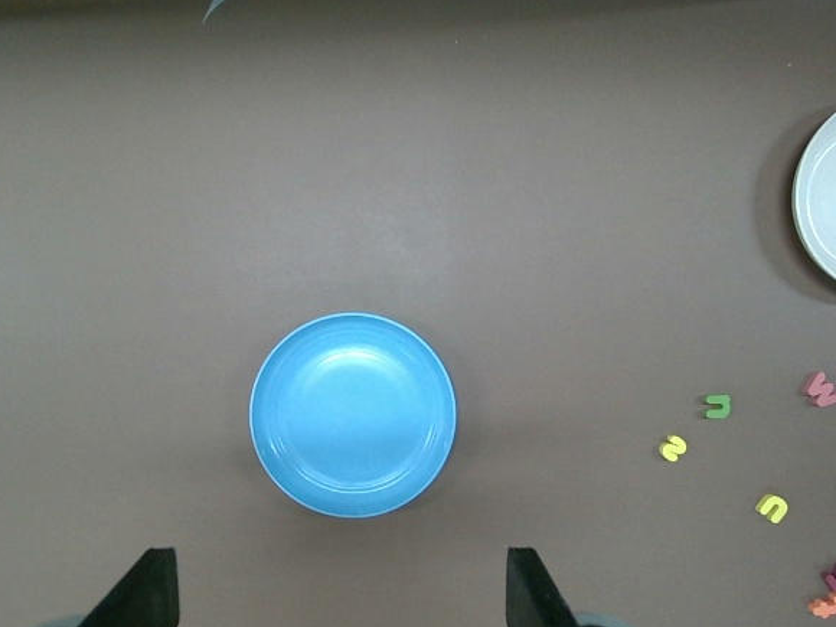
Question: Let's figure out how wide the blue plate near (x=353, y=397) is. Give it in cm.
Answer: 19.6 centimeters

